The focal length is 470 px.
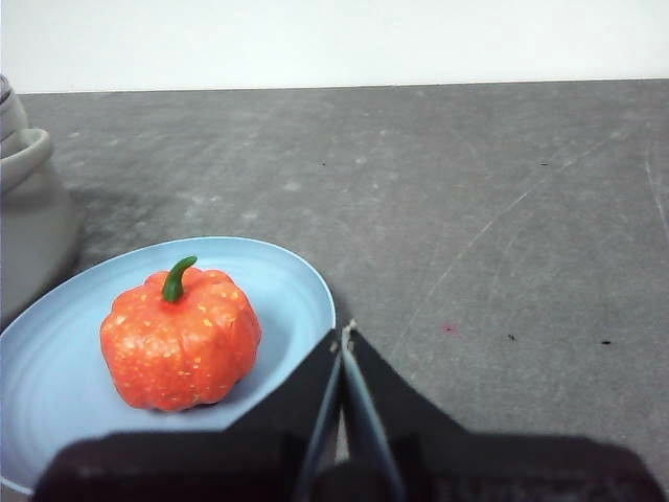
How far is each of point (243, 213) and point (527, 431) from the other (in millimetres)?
293

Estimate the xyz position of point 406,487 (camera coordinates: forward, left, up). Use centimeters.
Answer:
(6.5, -0.9, -3.3)

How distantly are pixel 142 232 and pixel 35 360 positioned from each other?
0.501 feet

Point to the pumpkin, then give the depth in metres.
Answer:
(181,340), 0.227 metres

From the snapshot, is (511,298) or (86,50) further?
(86,50)

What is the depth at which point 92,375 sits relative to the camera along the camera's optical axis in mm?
279

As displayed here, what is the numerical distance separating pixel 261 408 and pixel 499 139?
49.7 cm

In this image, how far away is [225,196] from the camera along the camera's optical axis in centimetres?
45.8

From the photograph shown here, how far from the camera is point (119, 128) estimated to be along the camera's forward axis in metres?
0.640

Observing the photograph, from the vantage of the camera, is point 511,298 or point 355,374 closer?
point 355,374

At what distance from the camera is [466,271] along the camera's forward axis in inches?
13.31

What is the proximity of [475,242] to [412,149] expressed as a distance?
0.186 metres

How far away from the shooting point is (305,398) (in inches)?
3.49

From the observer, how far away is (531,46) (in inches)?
26.06

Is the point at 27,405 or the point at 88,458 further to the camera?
the point at 27,405

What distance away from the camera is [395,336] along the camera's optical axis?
0.960 ft

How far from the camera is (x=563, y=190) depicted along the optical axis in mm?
417

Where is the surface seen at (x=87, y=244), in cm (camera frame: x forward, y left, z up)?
(40.3, 21.8, 0.5)
